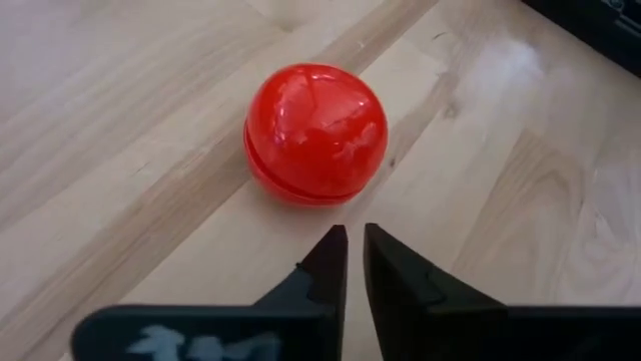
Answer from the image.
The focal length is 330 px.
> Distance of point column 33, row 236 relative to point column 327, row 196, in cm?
Just about 10.0cm.
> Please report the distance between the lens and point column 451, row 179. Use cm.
Maybe 15.7cm.
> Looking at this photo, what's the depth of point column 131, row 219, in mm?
The camera is 117mm from point column 131, row 219.
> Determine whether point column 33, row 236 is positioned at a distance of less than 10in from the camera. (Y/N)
Y
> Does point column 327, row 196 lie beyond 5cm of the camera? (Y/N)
Y
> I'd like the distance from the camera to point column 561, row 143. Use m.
Around 0.186m.
